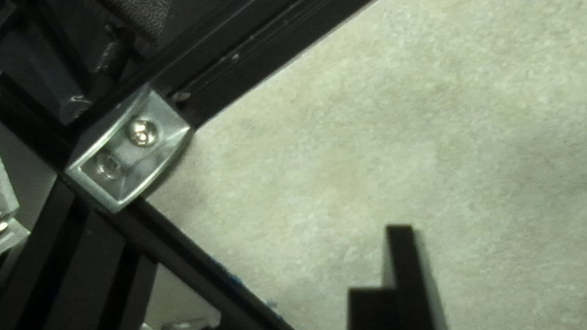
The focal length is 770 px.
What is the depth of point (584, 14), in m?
0.211
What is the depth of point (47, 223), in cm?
20.4
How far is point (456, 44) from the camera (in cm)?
21.6
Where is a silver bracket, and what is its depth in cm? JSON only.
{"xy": [130, 147], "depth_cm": 22.6}
